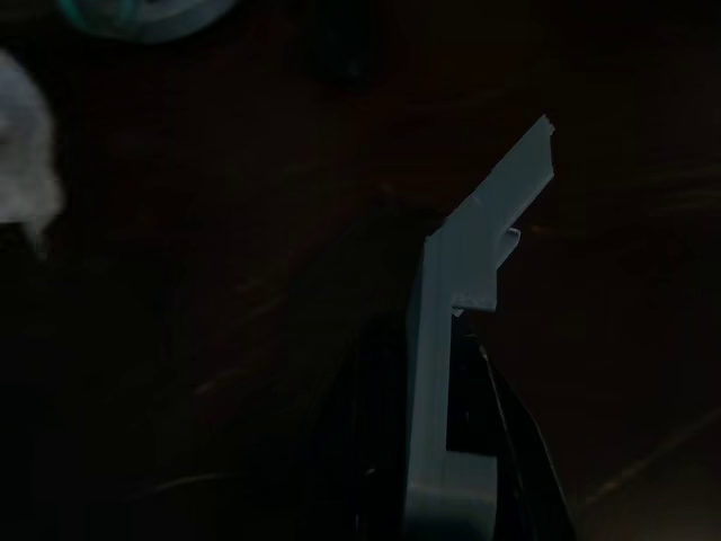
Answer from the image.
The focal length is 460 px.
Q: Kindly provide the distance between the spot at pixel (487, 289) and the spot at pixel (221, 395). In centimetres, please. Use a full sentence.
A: Measured point to point, the spot at pixel (487, 289) and the spot at pixel (221, 395) are 10 centimetres apart.
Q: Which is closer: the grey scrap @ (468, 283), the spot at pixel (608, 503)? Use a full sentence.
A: Of the spot at pixel (608, 503) and the grey scrap @ (468, 283), the one nearer the lens is the grey scrap @ (468, 283).
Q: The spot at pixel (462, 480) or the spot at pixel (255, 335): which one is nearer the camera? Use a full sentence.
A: Of the spot at pixel (462, 480) and the spot at pixel (255, 335), the shallower in depth is the spot at pixel (462, 480).
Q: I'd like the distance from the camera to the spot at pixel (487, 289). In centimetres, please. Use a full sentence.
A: The distance between the lens and the spot at pixel (487, 289) is 8 centimetres.
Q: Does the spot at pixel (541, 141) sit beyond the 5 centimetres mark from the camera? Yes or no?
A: Yes
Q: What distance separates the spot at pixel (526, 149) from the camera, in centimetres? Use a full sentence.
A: From where the picture was taken, the spot at pixel (526, 149) is about 10 centimetres away.
